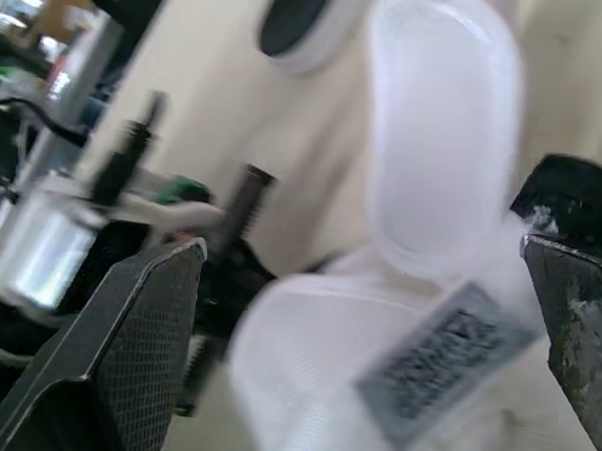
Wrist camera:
Q: How far should the jaws open to grab the grey label seen at (469,337)?
A: I'd put it at 17 millimetres.
Q: Checking: how far is the grey label seen at (469,337) from my camera right now?
A: Estimated at 102 millimetres.
Q: What is the true length of the grey label seen at (469,337), not its size in pixels?
A: It's about 39 millimetres long.
